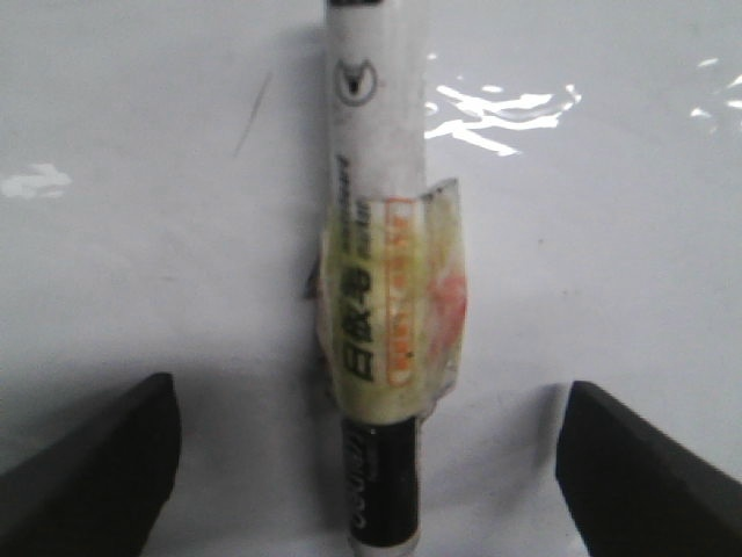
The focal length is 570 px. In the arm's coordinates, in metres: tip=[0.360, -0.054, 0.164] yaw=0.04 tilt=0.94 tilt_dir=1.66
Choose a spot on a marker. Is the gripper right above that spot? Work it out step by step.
Marker: pixel (392, 283)
Spot straight below the gripper: (369, 417)
Offset right in the picture ≈ 0.004 m
Offset up in the picture ≈ 0.010 m
Picture right, in the arm's axes = (cos(yaw), sin(yaw)) = (cos(0.04), sin(0.04)) = (0.999, 0.040)
Picture up, in the arm's axes = (-sin(yaw), cos(yaw)) = (-0.040, 0.999)
Move = offset right × picture right + offset up × picture up = 0.004 × (0.999, 0.040) + 0.010 × (-0.040, 0.999) = (0.004, 0.010) m
Goal = tip + move = (0.360, -0.054) + (0.004, 0.010) = (0.364, -0.044) m
Length of the move = √(0.004² + 0.010²) = 0.011 m
Lined up (within 0.02 m)? 0.011 < 0.02, so yes
